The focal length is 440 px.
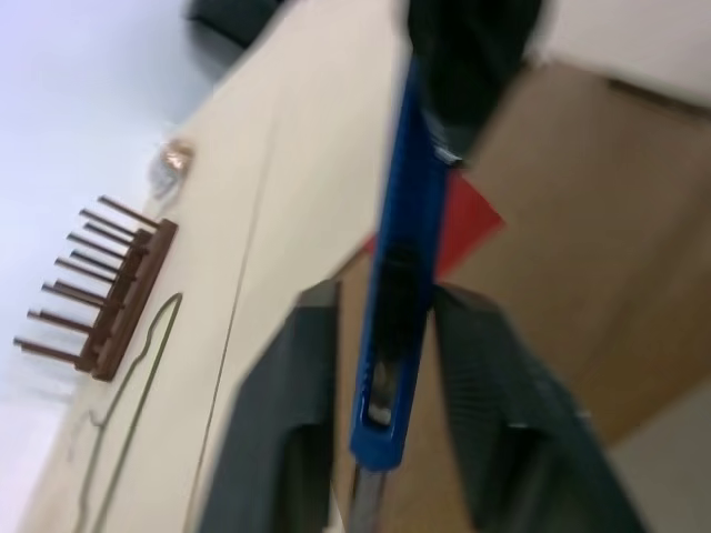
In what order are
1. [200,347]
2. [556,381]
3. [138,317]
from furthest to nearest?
[138,317] > [200,347] > [556,381]

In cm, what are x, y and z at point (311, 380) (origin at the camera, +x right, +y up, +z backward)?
(-0.6, -1.7, -6.6)

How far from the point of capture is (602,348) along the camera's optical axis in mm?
115

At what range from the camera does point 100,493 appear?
38.6 cm

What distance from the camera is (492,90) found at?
7.8cm

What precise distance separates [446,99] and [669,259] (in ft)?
0.270

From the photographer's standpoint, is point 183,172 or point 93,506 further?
point 183,172

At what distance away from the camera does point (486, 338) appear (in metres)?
0.076

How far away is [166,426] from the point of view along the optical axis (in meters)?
0.351

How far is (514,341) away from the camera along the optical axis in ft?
0.248

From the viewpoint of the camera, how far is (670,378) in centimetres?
10.4

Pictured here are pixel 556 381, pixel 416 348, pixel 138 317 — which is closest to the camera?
pixel 556 381

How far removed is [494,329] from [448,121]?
1.55 inches

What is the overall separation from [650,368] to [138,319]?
56.1 centimetres

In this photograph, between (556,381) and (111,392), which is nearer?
(556,381)

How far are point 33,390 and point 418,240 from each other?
2.161 ft

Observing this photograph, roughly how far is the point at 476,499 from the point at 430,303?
0.039 m

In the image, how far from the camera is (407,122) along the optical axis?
8.7 cm

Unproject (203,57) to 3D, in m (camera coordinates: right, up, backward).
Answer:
(-0.309, 0.434, -0.890)

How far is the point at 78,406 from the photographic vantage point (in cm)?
57.8

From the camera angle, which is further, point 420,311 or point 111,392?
point 111,392

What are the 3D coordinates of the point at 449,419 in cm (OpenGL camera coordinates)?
(1.8, -2.9, -8.3)

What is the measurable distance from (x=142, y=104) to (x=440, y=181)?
0.848 meters
